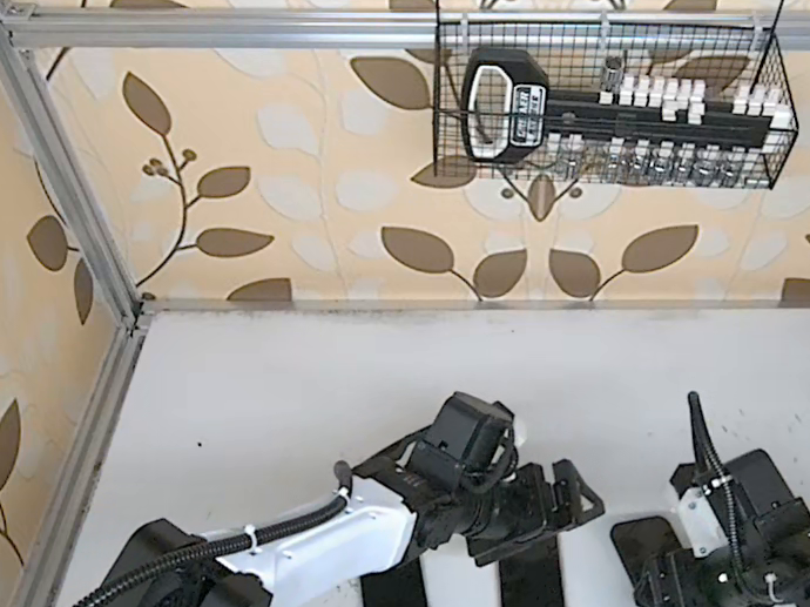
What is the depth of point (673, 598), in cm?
78.8
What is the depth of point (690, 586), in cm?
79.2
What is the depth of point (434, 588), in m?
0.959
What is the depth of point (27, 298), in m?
1.006
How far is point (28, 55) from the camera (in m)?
0.959
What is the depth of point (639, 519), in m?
0.941
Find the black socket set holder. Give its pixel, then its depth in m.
(643, 122), 0.838 m
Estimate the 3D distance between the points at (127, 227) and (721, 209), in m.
0.796
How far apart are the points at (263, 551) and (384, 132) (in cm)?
64.6
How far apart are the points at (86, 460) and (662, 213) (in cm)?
81.7
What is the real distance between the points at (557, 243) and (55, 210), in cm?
65.2
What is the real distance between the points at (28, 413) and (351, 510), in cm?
60.2
